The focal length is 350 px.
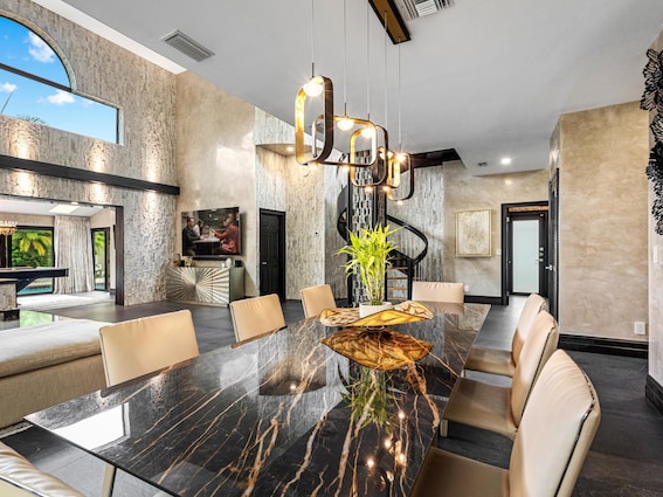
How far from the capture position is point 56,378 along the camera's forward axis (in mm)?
2384

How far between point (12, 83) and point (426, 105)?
717cm

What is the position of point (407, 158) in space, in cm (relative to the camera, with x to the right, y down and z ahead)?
(70, -83, 327)

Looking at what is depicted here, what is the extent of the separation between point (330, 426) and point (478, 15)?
8.79 feet

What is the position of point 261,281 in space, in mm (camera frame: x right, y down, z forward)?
(-1604, 743, 7956)

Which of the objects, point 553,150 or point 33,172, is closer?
point 553,150

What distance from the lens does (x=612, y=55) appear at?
287 cm

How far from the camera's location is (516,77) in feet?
10.6

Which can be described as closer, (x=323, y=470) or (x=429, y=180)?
(x=323, y=470)

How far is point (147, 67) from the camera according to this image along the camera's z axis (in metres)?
8.02

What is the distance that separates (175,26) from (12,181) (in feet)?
18.4

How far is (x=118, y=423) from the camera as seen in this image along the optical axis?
3.14 feet

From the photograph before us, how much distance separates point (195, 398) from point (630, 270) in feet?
14.7

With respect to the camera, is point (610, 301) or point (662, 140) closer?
point (662, 140)

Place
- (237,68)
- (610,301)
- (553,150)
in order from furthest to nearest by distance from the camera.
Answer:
(553,150) > (610,301) > (237,68)

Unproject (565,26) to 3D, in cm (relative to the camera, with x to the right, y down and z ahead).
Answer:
(162, -154, 249)

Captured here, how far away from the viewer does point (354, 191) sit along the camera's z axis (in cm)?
606

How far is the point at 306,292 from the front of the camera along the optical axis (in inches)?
115

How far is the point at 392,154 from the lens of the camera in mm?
2826

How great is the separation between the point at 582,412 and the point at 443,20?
2558 millimetres

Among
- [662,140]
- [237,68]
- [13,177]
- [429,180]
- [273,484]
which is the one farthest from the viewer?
[429,180]

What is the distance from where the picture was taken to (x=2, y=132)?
19.0 ft

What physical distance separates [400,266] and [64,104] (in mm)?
7465
